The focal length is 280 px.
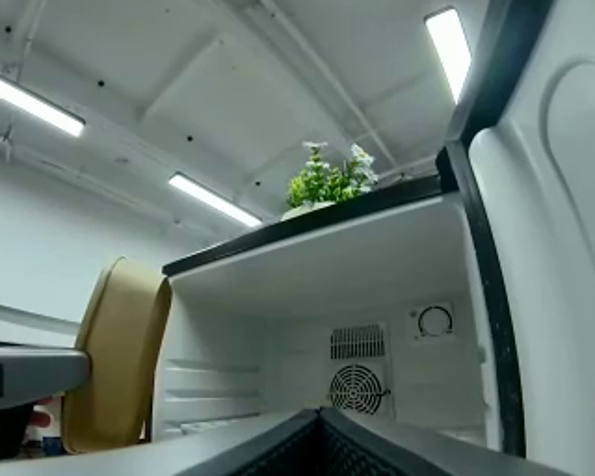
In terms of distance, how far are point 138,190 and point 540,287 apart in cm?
394.7

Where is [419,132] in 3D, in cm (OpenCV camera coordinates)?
(134.9, -122.2, 296.5)

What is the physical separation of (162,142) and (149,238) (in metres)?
1.472

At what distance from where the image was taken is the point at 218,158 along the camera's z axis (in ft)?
11.040

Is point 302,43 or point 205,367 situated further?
point 302,43

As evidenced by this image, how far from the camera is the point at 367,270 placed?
1.001 feet

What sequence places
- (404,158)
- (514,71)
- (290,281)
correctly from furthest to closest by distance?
(404,158) → (290,281) → (514,71)

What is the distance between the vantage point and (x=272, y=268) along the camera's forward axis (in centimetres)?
31.5

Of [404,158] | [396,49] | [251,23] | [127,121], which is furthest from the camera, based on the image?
[404,158]

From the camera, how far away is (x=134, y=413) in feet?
0.553

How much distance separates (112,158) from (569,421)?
387.8cm

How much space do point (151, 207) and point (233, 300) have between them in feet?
11.896

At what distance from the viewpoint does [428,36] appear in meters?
2.040

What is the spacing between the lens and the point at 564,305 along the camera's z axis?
2.61 inches

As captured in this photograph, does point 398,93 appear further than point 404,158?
No

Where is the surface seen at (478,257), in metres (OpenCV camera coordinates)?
(0.090, 0.008, 0.123)

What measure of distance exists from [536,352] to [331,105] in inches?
117.64

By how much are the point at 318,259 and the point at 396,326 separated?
0.179m

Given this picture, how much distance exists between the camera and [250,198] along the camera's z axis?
3.822m

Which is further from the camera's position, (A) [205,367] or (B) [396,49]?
(B) [396,49]

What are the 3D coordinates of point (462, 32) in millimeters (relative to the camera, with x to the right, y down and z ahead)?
(918, -1239, 1327)

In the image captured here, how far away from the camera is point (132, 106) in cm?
261.2

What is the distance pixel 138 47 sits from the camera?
82.81 inches
